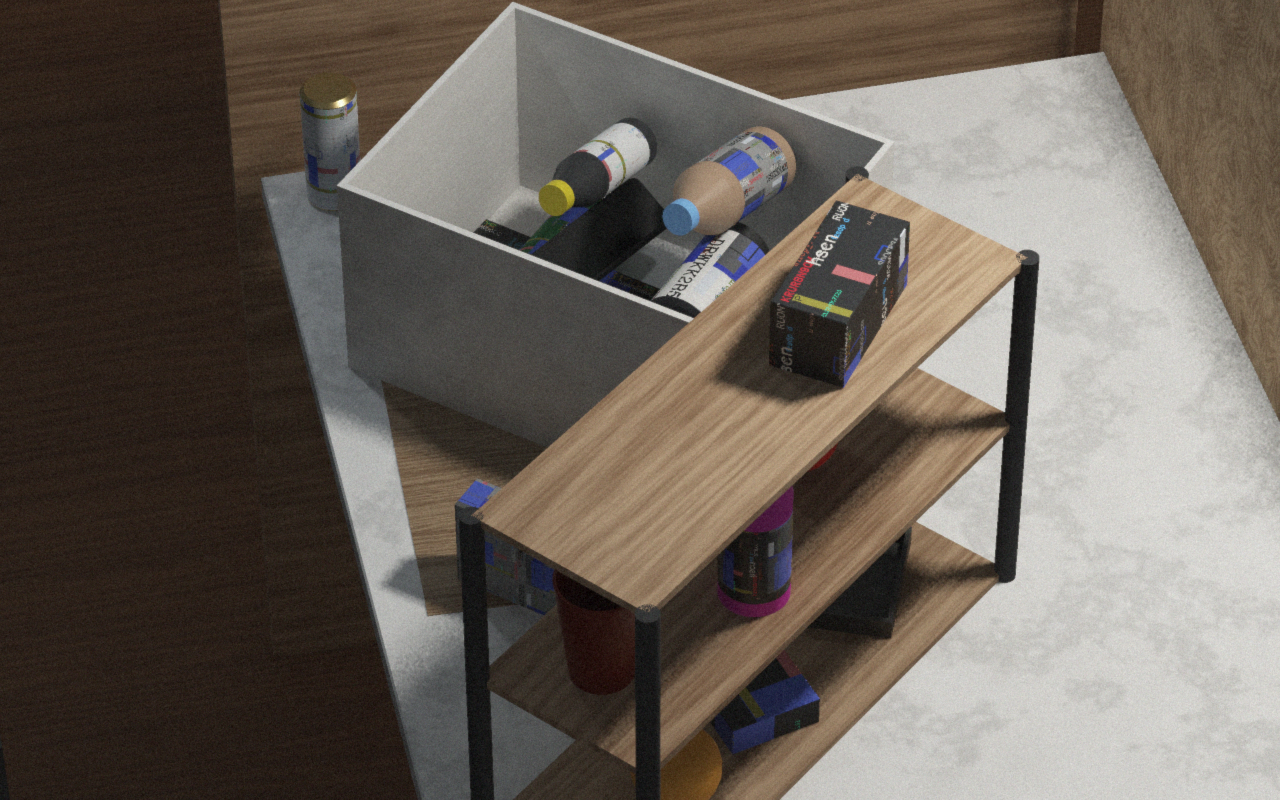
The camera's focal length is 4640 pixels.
**Question:** ok so the point at <27, 669> and the can located at <328, 135>, which one is further away from the camera in this shot
A) the point at <27, 669> B) the can located at <328, 135>
**Answer:** A

**Question:** How far into the scene is the point at <67, 563>, counting from the camera?
A) 17 ft B) 10 ft
**Answer:** A

**Question:** In this picture, how far from the camera is the box located at <768, 707>?
A) 9 ft B) 18 ft C) 26 ft D) 13 ft
**Answer:** D

**Question:** how far away is the point at <922, 266> from the camera in this shot
A) 27 ft B) 12 ft
**Answer:** B

**Question:** What depth would a depth sensor at the camera report for the bottle located at <599, 167>?
A) 14 ft B) 9 ft
**Answer:** A

**Question:** the depth at the point at <560, 126>?
A) 3 ft B) 5 ft C) 14 ft D) 9 ft
**Answer:** C

**Question:** What's the camera depth reading for the phone located at <607, 232>?
A) 14 ft B) 30 ft
**Answer:** A

